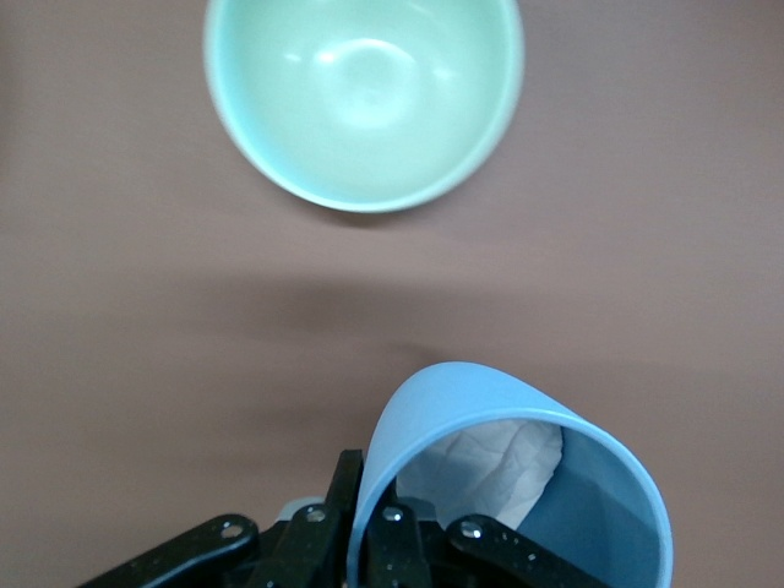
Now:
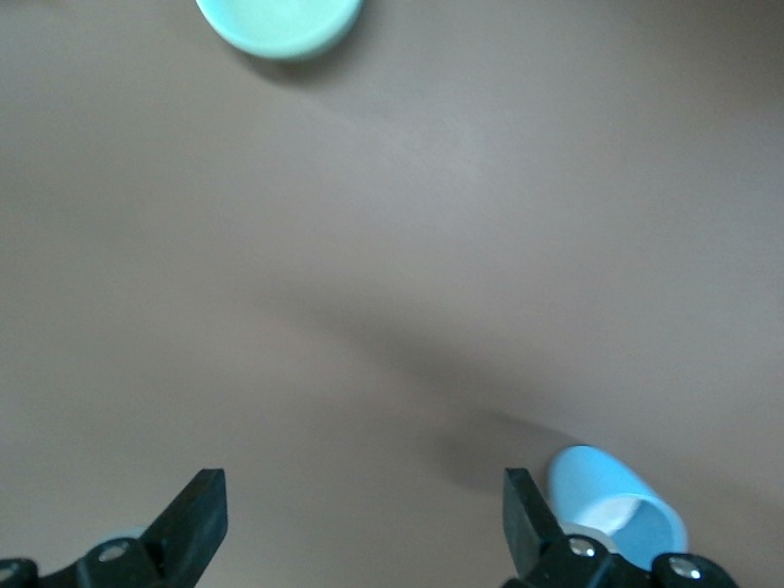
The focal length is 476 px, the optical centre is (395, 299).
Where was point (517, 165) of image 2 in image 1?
[740, 226]
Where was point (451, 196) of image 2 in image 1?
[664, 296]
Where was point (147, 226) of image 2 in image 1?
[243, 487]
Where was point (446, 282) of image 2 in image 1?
[687, 408]
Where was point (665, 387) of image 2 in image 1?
out of view
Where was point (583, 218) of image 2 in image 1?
out of view
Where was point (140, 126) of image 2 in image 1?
[184, 354]
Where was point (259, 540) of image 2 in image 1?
out of view
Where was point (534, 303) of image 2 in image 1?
out of view
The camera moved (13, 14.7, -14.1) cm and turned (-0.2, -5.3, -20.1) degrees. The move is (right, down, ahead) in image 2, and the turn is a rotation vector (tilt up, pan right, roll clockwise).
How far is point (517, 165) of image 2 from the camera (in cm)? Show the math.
Match in image 1: (740, 226)
Lens distortion: small
Without the rotation = (740, 226) rotated by (0.2, 5.3, 20.1) degrees = (816, 359)
Disparity in x = 816 - 517 = 299 px
Pixels from centre = 816 - 395 = 421 px
Depth = (focal length * move right - pixels from centre * move ahead) / disparity = (476 * 13 - 421 * (-14.1)) / 299 = (6188 - (-5936.1)) / 299 = 12124.1 / 299 = 40.5 cm
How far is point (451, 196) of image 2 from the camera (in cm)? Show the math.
Match in image 1: (664, 296)
Lens distortion: small
Without the rotation = (664, 296) rotated by (0.2, 5.3, 20.1) degrees = (708, 400)
Disparity in x = 708 - 451 = 257 px
Pixels from centre = 708 - 395 = 313 px
Depth = (focal length * move right - pixels from centre * move ahead) / disparity = (476 * 13 - 313 * (-14.1)) / 257 = (6188 - (-4413.3)) / 257 = 10601.3 / 257 = 41.3 cm
